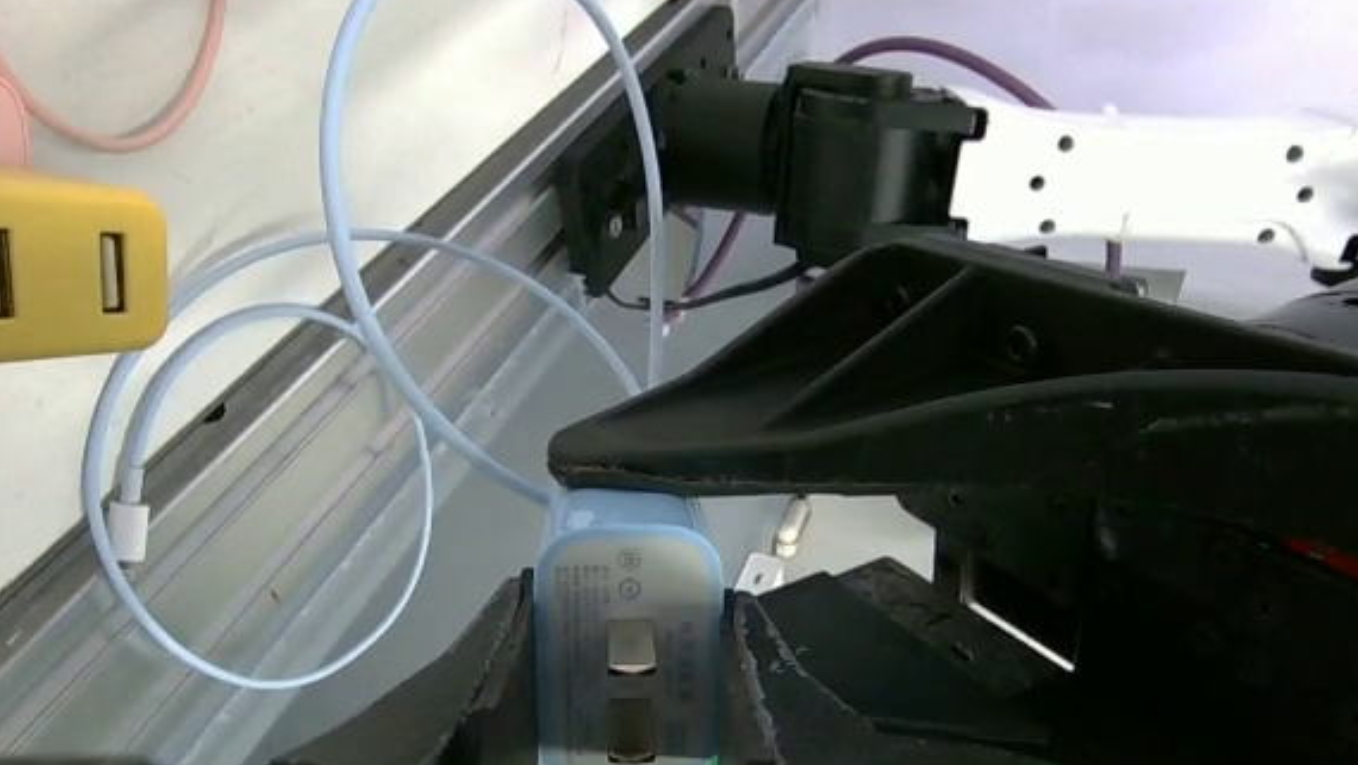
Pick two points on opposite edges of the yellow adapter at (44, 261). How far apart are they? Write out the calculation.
Real size: about 2.6 cm
Edge pixels: (44, 175), (44, 356)
Size in the image = 356 - 175 = 181 px
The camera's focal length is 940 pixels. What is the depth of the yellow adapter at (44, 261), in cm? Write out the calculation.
Depth = focal length * real size / size in the image = 940 * 2.6 / 181 = 13.5 cm
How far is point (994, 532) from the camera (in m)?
0.18
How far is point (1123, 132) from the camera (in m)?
0.40
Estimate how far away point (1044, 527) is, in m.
0.17
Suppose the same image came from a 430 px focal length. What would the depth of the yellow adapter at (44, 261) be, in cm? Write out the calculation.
Depth = focal length * real size / size in the image = 430 * 2.6 / 181 = 6.2 cm
